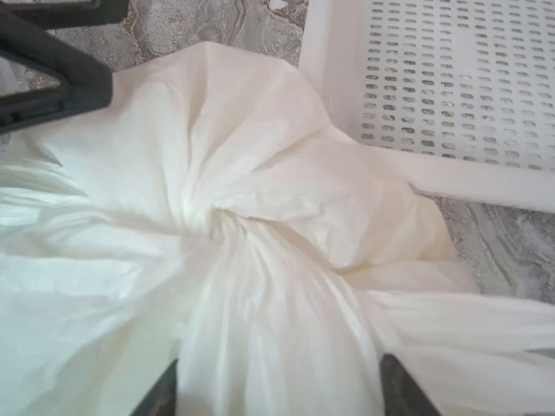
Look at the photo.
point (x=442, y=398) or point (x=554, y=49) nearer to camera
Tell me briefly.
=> Point (x=442, y=398), it seems.
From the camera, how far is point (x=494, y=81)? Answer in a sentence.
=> That's 28.3 centimeters.
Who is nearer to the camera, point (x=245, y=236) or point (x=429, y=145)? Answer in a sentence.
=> The closer one is point (x=245, y=236).
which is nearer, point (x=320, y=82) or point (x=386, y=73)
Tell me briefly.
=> Looks like point (x=320, y=82).
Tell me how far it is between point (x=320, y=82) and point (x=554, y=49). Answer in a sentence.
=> I'd say 26.3 centimeters.
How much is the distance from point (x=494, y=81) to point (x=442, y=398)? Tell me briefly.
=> Just about 27.8 centimeters.
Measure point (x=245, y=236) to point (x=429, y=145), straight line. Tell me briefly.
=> About 22.3 centimeters.
